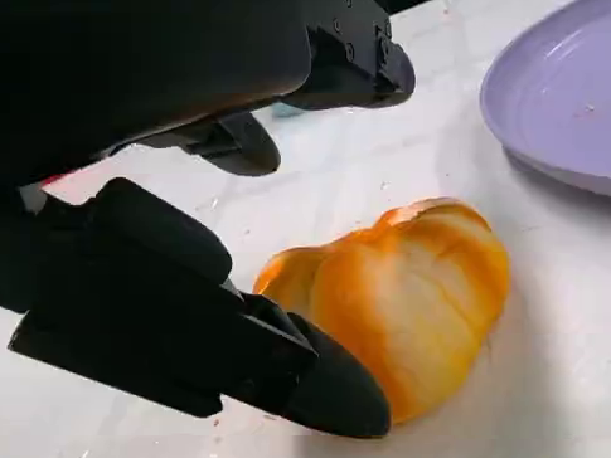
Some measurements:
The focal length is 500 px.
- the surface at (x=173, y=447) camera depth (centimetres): 20.9
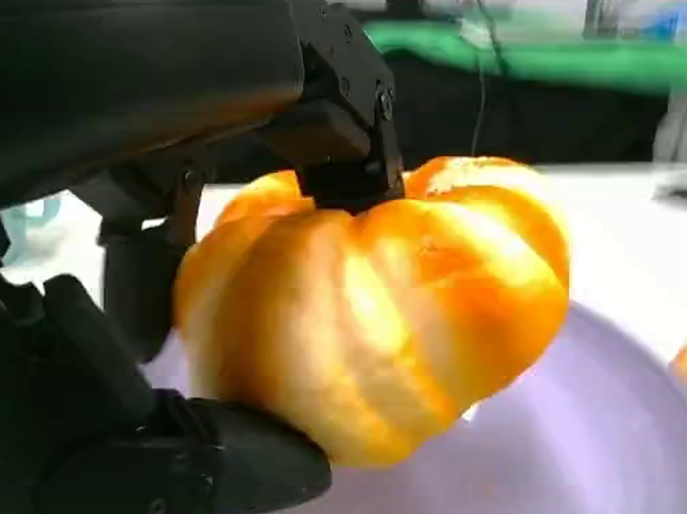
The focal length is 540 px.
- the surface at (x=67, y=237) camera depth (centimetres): 36.6
